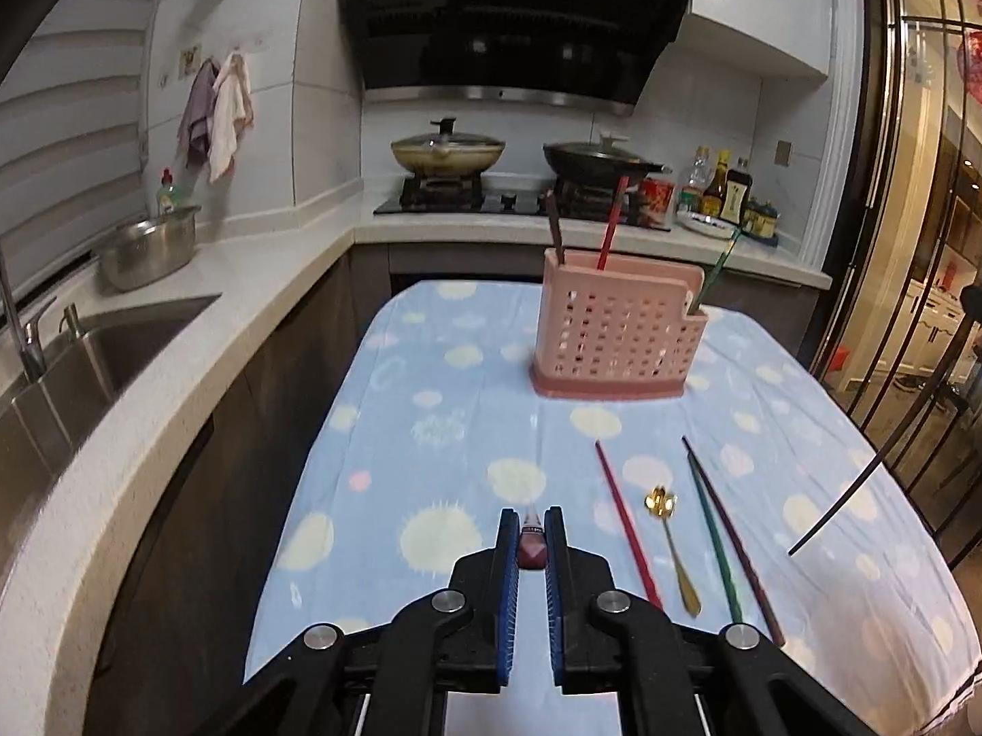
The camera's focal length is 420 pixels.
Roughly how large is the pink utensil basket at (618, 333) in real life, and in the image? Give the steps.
Physical span ≈ 16.3 cm
Edges: (613, 399), (627, 255)
Span in pixels = √((627 − 613)² + (399 − 255)²) = 145 px
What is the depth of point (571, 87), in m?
1.044
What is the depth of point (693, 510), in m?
0.345
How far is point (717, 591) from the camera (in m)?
0.279
